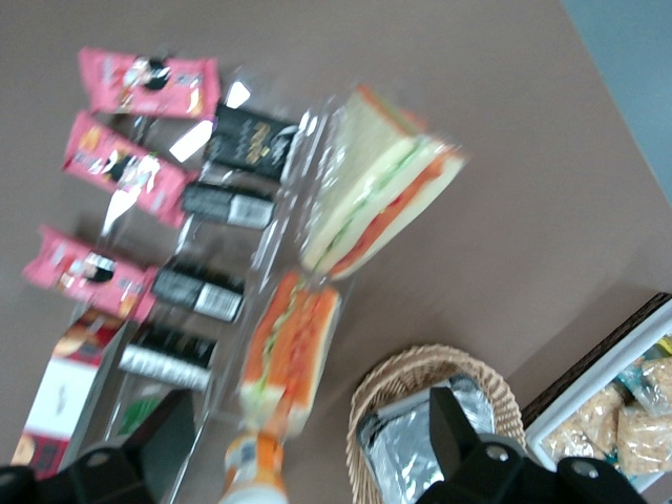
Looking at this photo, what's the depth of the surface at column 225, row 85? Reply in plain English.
I'd estimate 44.0 centimetres.
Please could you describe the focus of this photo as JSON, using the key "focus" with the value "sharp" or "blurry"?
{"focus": "blurry"}
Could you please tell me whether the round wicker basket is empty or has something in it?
The round wicker basket has something silvery in it.
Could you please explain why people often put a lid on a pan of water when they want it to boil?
A lid traps heat and steam, so the water comes to the boil faster.
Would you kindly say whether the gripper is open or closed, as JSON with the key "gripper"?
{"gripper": "open"}
